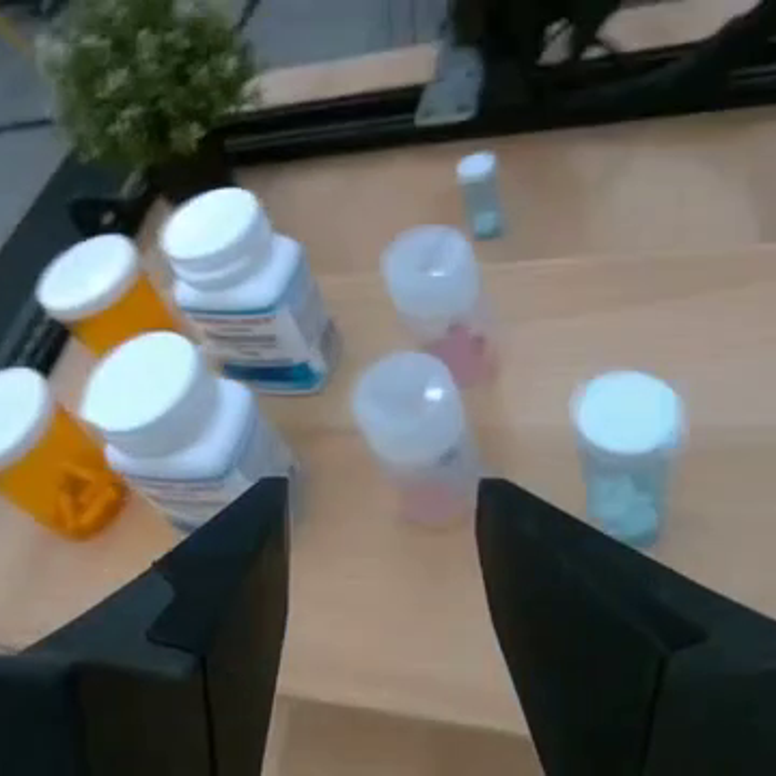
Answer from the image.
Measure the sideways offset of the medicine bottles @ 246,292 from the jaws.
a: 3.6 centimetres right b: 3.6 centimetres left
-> b
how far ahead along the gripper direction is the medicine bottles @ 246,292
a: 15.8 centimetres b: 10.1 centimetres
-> a
